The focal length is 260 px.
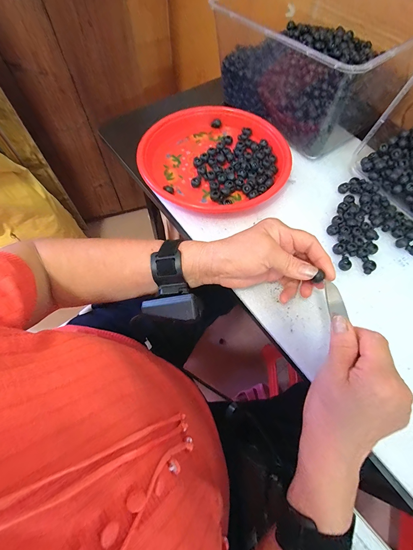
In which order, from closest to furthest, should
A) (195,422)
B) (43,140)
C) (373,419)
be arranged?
(373,419)
(195,422)
(43,140)

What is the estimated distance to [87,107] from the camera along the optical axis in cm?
88.5

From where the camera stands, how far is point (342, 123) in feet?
1.38

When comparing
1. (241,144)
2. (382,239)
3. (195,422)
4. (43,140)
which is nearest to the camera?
(195,422)

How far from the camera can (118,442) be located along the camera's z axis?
0.19 m

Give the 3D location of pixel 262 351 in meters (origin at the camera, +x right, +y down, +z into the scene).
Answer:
(0.215, 0.290, 0.992)

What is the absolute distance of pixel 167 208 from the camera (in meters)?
0.40

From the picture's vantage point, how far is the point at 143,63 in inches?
39.98

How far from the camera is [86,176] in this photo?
3.620 ft

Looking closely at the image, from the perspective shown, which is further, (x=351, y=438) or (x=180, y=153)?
(x=180, y=153)

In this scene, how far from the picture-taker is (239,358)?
1009mm

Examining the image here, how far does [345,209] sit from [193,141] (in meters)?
0.28

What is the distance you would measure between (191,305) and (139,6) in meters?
1.11

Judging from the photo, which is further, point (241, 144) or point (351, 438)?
point (241, 144)

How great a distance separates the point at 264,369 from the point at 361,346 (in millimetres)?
775

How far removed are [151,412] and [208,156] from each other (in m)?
0.38

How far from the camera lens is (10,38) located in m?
0.70

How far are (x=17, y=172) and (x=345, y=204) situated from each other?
2.892 ft

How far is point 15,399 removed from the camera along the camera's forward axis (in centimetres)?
16.9

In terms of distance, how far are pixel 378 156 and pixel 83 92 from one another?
35.47 inches

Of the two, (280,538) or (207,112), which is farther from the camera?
(207,112)

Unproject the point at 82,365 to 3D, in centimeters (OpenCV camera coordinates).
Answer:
(-10.3, 7.5, 21.6)

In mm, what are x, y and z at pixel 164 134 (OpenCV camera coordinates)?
(-73, -247, 458)
